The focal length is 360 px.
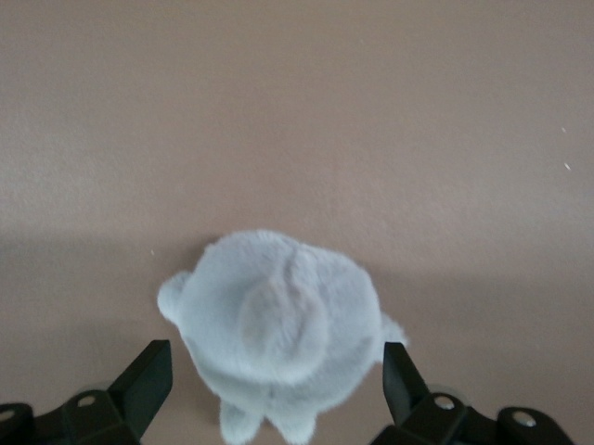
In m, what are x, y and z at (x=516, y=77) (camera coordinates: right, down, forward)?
(0.138, -0.095, 0.227)

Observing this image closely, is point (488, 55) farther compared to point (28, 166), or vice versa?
point (488, 55)

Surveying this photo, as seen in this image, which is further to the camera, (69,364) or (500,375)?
(500,375)

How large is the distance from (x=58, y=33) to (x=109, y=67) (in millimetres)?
30

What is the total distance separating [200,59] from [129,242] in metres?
0.108

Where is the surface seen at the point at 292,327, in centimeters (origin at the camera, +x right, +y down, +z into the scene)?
(-0.3, 4.9, 17.3)

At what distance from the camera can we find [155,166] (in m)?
0.194

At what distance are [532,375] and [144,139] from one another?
0.887 ft

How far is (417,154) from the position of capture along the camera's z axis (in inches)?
8.50

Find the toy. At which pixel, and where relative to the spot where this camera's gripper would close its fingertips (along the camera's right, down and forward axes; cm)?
(277, 324), offset (0.0, -1.5, 0.7)

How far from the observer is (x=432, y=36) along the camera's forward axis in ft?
0.721

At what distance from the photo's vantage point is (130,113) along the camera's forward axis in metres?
0.193

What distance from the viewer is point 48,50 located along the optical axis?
188 mm

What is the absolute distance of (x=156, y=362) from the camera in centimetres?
13.6

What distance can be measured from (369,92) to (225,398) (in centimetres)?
18.6

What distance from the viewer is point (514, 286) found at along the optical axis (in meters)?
0.223

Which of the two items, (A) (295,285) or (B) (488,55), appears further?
(B) (488,55)

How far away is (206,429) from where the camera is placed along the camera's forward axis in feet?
0.637
